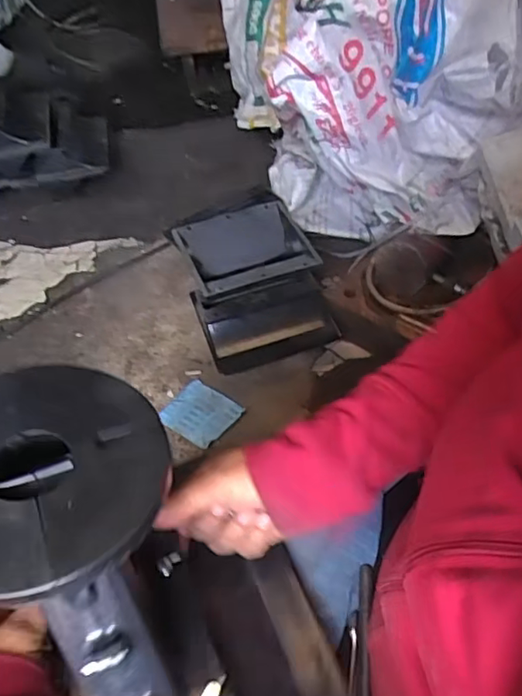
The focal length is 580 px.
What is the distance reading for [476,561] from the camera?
0.225 m

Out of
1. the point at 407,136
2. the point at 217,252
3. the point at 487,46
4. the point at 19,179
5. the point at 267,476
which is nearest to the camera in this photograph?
the point at 267,476

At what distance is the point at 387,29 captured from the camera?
1.009 m

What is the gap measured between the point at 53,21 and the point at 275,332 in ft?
6.682

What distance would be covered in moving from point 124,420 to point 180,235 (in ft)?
3.355

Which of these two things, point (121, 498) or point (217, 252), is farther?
point (217, 252)

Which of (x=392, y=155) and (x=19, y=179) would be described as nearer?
(x=392, y=155)

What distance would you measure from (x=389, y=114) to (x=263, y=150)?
2.120 feet

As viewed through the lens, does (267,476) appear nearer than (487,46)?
Yes

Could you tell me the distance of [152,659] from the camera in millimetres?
275

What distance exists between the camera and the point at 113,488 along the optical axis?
25.4 cm

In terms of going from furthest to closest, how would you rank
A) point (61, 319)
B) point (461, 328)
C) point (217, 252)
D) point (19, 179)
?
point (19, 179) → point (61, 319) → point (217, 252) → point (461, 328)

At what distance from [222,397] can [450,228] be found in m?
0.546

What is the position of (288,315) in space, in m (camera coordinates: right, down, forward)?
(0.059, -0.047, 1.116)

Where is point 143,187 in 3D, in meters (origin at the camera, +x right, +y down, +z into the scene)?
(-0.291, -0.391, 1.687)

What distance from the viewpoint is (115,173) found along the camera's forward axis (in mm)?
1650

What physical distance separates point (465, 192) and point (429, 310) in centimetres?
22.0

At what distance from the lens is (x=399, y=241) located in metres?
1.089

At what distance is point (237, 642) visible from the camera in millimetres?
390

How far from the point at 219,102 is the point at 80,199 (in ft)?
2.124

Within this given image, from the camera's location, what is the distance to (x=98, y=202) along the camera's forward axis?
1669 millimetres

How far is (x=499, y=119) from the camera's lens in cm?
104.0

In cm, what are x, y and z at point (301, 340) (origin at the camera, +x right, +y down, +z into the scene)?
(8.6, -0.2, 113.9)
